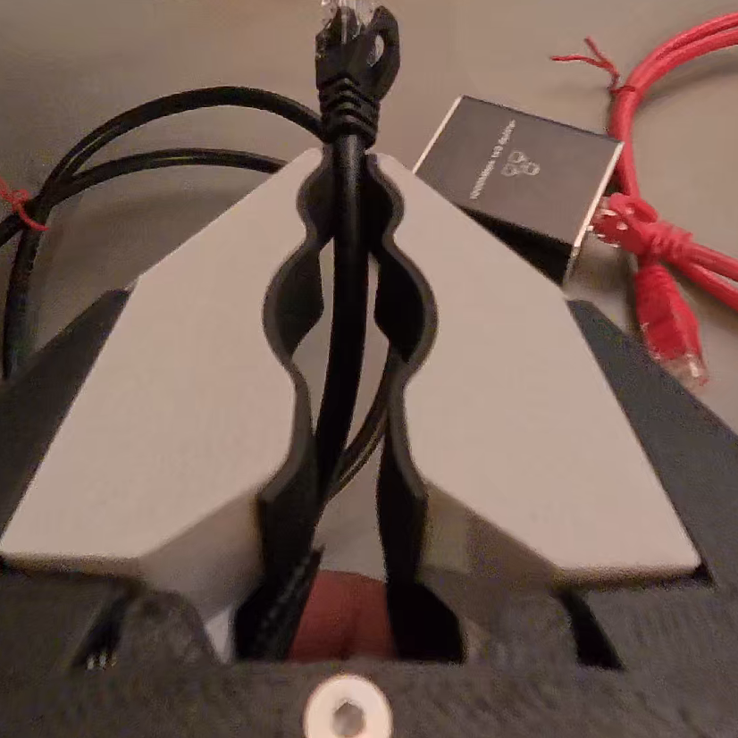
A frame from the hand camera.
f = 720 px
Measure how much further back pixel (421, 186) is relative to pixel (291, 477). (Unit: millimetres) Reply in plain English.
The additional distance from the camera to pixel (421, 186), beyond pixel (291, 477), is 42 millimetres.
How much distance lies between pixel (465, 458) and pixel (291, 477), point to point? (Unit: millimetres) Reply in plain English.
The actual distance between pixel (465, 458) and pixel (291, 477) is close to 18 millimetres.
How far apart are pixel (667, 692) and pixel (418, 411) in real space, point to point? (Unit: millimetres) Reply in plain English.
The vector from pixel (667, 692) to pixel (418, 411) has a length of 33 millimetres.
between pixel (418, 411) and pixel (28, 669) which is further from camera
Reply in plain English.
Comparing how far pixel (418, 411) and pixel (28, 669) are from the camera, the farther is pixel (418, 411).
How far apart are pixel (421, 186) and pixel (28, 669) in real space, point to point? (Unit: millimetres) Reply in plain English.
Going straight from pixel (421, 186) to pixel (28, 669) covers 84 millimetres.
Estimate how far from the lens pixel (465, 458) is. (Unit: millimetres) Reply in plain English.
From the lens, pixel (465, 458) is about 77 millimetres away.
In this image, is pixel (667, 692) over 80 millimetres away from the camera? Return a boolean.
False
